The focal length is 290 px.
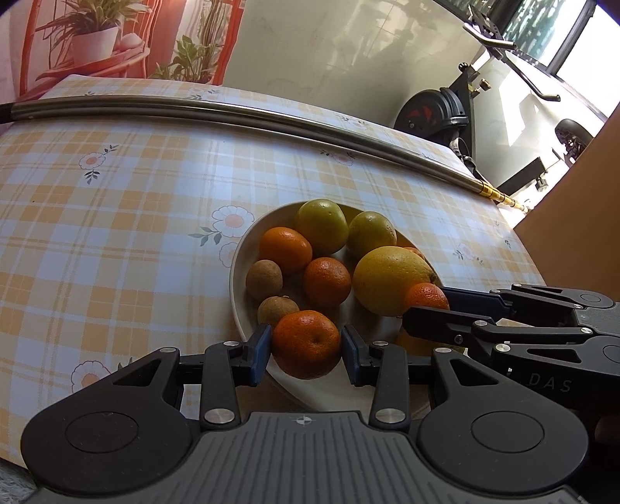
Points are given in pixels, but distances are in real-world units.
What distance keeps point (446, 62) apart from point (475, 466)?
1829 mm

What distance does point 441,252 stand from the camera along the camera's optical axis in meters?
0.338

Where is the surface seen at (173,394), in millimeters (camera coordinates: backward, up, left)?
(-75, -40, 40)

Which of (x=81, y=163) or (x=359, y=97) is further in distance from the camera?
(x=359, y=97)

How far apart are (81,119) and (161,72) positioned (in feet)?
2.045

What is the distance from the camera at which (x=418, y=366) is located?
0.093 meters

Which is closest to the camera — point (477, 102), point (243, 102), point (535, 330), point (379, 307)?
point (535, 330)

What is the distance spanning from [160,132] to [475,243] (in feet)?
1.519

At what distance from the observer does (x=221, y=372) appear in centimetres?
8.3

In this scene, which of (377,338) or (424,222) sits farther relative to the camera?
(424,222)

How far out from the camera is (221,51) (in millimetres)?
888

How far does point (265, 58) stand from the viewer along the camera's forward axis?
1.127 metres

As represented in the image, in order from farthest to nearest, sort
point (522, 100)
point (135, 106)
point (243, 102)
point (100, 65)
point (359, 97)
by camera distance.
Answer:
point (359, 97) > point (522, 100) > point (100, 65) > point (243, 102) > point (135, 106)

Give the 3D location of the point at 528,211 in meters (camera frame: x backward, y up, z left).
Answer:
(-0.594, 0.137, -0.597)

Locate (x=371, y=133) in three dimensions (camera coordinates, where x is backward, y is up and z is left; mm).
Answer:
(-492, 241, -124)

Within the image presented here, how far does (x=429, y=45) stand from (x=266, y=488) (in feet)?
5.808

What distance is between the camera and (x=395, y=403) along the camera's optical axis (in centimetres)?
6.5

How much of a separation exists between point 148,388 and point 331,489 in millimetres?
54

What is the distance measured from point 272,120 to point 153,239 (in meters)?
0.235

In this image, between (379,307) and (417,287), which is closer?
(417,287)

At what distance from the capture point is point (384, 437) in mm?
51

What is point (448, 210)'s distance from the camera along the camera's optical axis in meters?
0.414

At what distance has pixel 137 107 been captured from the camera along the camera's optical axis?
28.7cm
